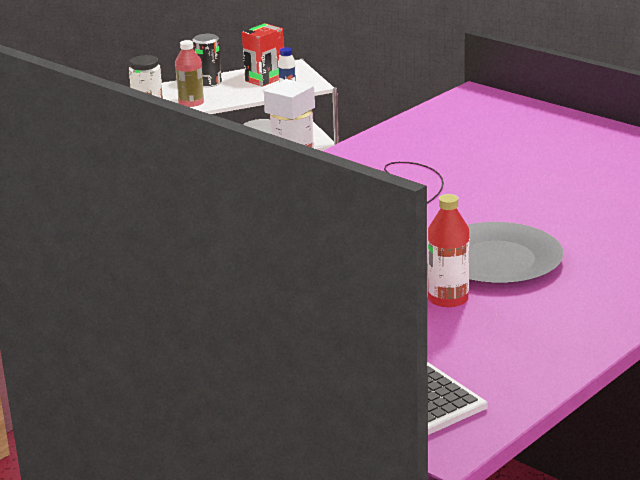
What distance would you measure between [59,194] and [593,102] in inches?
50.81

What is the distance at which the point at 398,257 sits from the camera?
168.5cm

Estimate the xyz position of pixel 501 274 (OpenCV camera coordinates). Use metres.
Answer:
(0.298, 0.057, 2.394)

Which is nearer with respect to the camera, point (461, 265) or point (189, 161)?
point (189, 161)

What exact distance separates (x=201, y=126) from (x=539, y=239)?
837 millimetres

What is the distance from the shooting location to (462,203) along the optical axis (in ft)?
8.68

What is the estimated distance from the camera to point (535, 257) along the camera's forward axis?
96.13 inches

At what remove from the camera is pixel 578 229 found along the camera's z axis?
253.7cm

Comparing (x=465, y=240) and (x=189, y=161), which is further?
(x=465, y=240)

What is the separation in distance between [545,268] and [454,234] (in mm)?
213

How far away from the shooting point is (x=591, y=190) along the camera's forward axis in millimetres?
2675

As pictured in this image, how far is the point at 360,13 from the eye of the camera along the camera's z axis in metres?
4.88

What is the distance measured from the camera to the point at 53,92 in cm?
204.1

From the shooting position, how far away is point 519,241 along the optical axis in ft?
8.18

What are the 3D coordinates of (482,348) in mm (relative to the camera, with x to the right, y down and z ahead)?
(245, 164, 2199)

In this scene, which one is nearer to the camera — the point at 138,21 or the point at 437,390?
the point at 437,390

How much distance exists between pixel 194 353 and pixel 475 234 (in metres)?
0.67
